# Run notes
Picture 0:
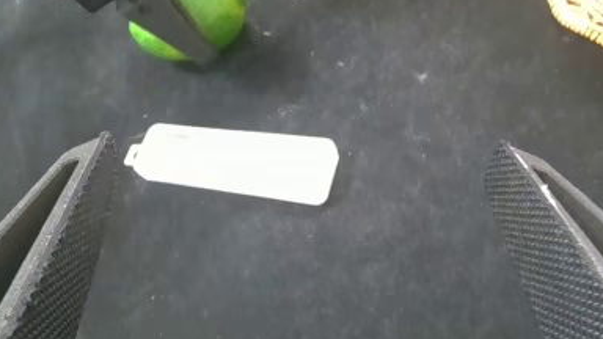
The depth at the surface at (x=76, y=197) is 102 millimetres.
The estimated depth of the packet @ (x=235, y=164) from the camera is 301 millimetres.
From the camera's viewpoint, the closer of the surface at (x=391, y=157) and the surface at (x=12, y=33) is the surface at (x=391, y=157).
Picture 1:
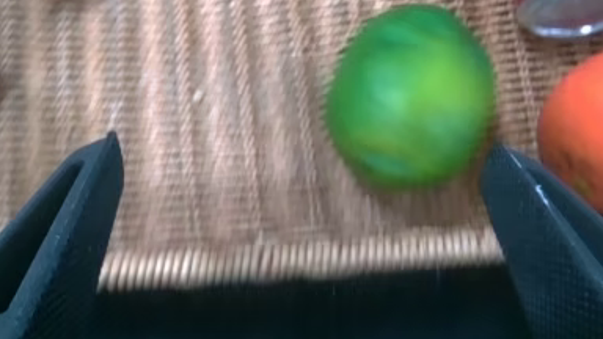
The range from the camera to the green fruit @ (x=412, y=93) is 197 millimetres.
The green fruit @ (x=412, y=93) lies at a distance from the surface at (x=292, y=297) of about 103 millimetres.
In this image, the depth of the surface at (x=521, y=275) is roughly 114 millimetres.
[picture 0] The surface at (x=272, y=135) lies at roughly 309 millimetres from the camera.
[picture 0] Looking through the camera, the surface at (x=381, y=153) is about 285 millimetres away.
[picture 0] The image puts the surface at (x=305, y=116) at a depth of 313 millimetres.
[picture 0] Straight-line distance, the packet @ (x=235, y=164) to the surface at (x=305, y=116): 52 millimetres.
